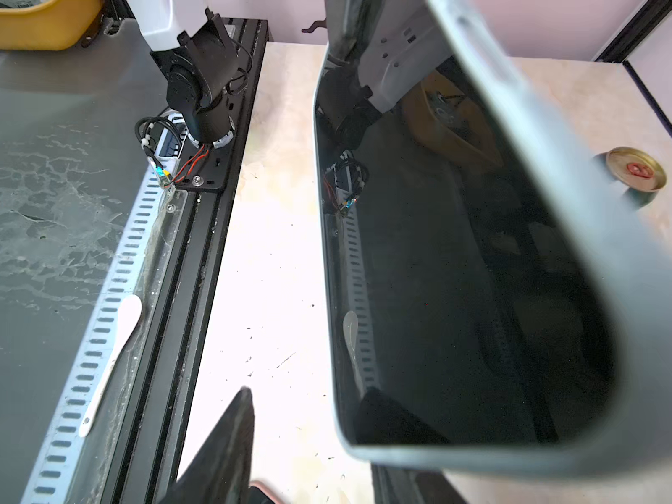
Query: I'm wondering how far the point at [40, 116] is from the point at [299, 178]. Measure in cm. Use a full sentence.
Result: As the crow flies, the point at [299, 178] to the point at [40, 116] is 43.3 centimeters.
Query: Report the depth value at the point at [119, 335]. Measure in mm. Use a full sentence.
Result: From the lens, the point at [119, 335] is about 289 millimeters away.
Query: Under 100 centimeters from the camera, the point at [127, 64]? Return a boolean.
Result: True
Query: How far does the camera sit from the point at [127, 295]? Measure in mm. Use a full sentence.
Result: The camera is separated from the point at [127, 295] by 310 millimeters.
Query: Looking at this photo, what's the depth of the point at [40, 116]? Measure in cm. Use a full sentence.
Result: Measured from the camera, the point at [40, 116] is 40.4 centimeters away.
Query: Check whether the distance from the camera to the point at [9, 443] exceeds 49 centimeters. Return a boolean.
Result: False
